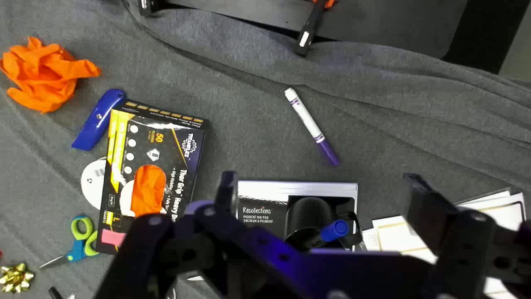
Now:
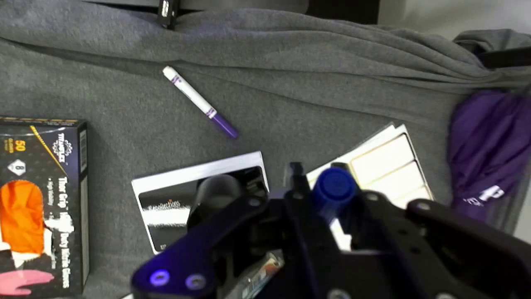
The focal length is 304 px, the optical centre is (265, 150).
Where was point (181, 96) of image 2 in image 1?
[294, 117]
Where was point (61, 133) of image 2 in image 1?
[191, 134]
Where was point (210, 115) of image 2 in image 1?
[317, 140]
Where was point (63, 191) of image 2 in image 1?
[181, 180]
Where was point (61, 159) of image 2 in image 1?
[186, 155]
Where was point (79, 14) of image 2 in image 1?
[226, 30]
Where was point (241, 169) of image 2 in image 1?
[335, 196]
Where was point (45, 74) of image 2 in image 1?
[185, 75]
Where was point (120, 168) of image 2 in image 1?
[226, 167]
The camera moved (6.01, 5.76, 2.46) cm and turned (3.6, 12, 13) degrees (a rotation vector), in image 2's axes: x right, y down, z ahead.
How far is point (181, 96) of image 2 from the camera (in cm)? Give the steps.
Match in image 1: (294, 117)
Lens distortion: small
With the camera's turn undone = (294, 117) rotated by (-3.6, -12, -13) degrees = (225, 138)
Shift in x = 225 - 181 = 44 px
Pixels from centre = 225 - 265 = -40 px
Depth = (focal length · move right - pixels from centre · move ahead) / shift = (304 · 6.01 - (-40) · 2.46) / 44 = (1827.04 - (-98.4)) / 44 = 1925.44 / 44 = 43.8 cm
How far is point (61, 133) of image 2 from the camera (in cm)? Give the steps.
Match in image 1: (191, 134)
Lens distortion: small
With the camera's turn undone = (191, 134) rotated by (-3.6, -12, -13) degrees = (120, 179)
Shift in x = 120 - 61 = 59 px
Pixels from centre = 120 - 265 = -145 px
Depth = (focal length · move right - pixels from centre · move ahead) / shift = (304 · 6.01 - (-145) · 2.46) / 59 = (1827.04 - (-356.7)) / 59 = 2183.74 / 59 = 37.0 cm
